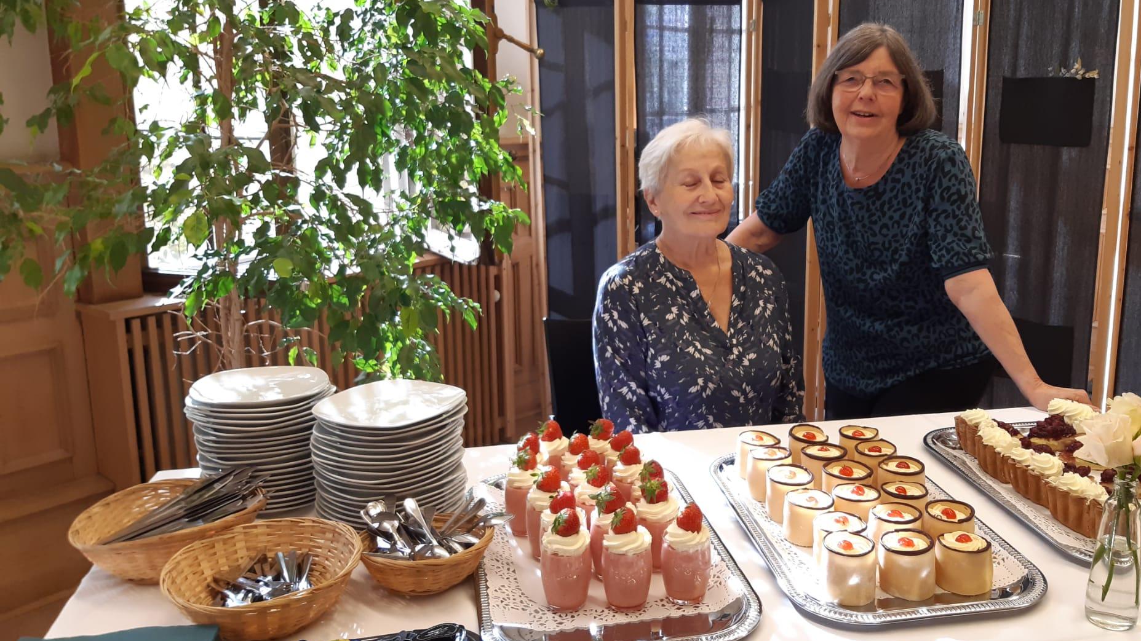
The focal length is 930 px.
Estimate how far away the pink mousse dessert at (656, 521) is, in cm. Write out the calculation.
Endpoints: (662, 478), (655, 568)
Actual size: about 13.6 cm
Size in the image = sqrt((662 - 655)^2 + (568 - 478)^2) = 90 px
Depth = focal length * actual size / size in the image = 930 * 13.6 / 90 = 140.5 cm
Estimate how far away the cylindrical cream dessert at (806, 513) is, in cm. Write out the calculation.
Endpoints: (807, 487), (807, 547)
Actual size: about 9.4 cm
Size in the image = 547 - 487 = 60 px
Depth = focal length * actual size / size in the image = 930 * 9.4 / 60 = 145.7 cm
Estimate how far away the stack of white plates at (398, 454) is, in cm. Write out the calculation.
Endpoints: (311, 454), (463, 454)
Actual size: about 24.3 cm
Size in the image = 463 - 311 = 152 px
Depth = focal length * actual size / size in the image = 930 * 24.3 / 152 = 148.7 cm
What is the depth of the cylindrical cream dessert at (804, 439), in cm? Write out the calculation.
Endpoints: (799, 423), (799, 463)
Actual size: about 7.6 cm
Size in the image = 463 - 423 = 40 px
Depth = focal length * actual size / size in the image = 930 * 7.6 / 40 = 176.7 cm
